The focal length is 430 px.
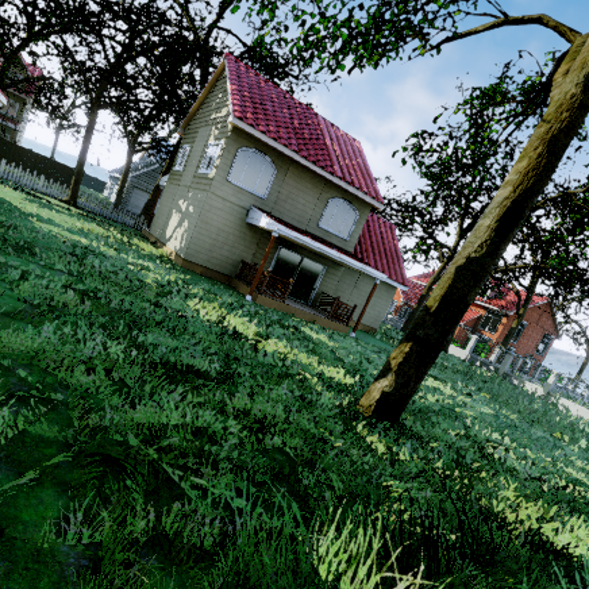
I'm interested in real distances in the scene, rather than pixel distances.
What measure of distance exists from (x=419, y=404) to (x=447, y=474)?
432 centimetres

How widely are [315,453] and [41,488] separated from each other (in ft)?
10.5

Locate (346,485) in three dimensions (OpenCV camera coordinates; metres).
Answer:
(0.56, 2.09, 4.57)

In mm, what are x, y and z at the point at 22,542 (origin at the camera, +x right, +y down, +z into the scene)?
(-1574, 1431, 2270)

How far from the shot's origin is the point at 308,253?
21.4 meters

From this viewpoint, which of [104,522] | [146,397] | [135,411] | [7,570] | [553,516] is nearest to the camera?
[7,570]

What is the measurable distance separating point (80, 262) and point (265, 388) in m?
6.37

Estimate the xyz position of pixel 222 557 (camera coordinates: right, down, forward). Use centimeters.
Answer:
(-48, 174, 267)

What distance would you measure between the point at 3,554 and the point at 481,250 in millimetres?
7675

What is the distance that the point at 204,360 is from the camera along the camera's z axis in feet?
23.4

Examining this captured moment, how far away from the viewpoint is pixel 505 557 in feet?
14.9

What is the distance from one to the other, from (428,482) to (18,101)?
48.9 metres

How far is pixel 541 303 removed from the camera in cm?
4883

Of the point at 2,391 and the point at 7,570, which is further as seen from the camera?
the point at 2,391

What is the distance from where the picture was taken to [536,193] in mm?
7786

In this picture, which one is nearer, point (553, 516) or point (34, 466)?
point (34, 466)

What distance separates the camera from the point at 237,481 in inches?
153

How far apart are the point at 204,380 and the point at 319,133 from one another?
60.6 ft

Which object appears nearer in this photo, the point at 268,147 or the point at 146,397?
the point at 146,397

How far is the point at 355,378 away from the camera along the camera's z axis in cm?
1021

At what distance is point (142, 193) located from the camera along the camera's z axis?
4307 cm

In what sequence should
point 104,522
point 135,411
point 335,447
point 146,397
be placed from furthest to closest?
point 335,447 > point 146,397 > point 135,411 > point 104,522

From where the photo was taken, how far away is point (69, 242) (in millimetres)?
12660
